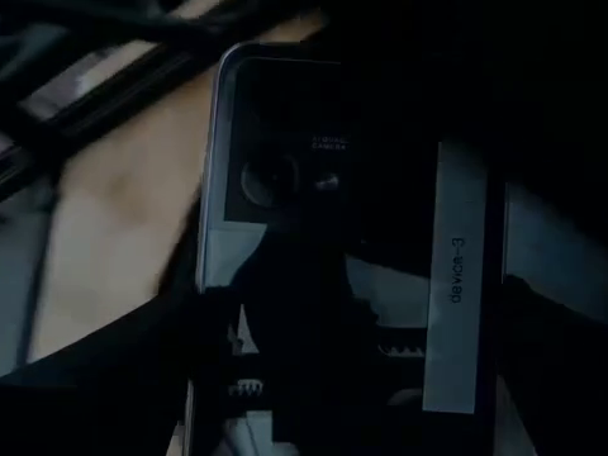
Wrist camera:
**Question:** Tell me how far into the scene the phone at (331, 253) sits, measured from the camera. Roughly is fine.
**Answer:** roughly 10 cm

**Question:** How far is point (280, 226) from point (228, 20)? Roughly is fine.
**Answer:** roughly 37 cm

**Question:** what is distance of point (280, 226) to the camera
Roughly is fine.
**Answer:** roughly 10 cm

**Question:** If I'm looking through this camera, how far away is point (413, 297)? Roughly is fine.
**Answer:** roughly 9 cm

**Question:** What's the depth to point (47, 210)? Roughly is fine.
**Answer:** roughly 44 cm

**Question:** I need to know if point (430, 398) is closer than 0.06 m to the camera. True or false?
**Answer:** false

